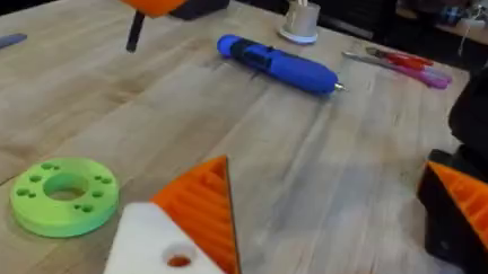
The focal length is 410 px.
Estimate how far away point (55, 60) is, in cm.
59.0
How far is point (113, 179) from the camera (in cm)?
38.2
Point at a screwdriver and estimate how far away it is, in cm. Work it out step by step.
Pixel: (288, 68)
Edges: (216, 44), (344, 88)
Size in the image = sqrt((344 - 216)^2 + (88 - 44)^2) = 135 px
Real size ≈ 21.9 cm
Depth = focal length * real size / size in the image = 410 * 21.9 / 135 = 66.5 cm
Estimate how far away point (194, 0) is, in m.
0.794
